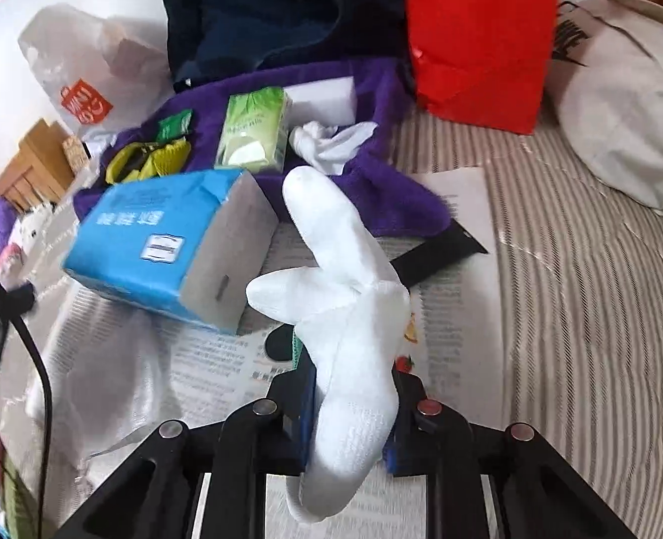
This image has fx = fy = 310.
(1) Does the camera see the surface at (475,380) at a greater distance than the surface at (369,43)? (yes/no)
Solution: No.
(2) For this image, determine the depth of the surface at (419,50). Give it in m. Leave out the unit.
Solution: 0.193
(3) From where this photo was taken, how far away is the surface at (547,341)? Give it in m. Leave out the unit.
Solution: 0.129
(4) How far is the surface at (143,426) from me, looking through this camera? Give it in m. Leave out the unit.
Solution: 0.148
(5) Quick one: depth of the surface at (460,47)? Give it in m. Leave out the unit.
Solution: 0.173
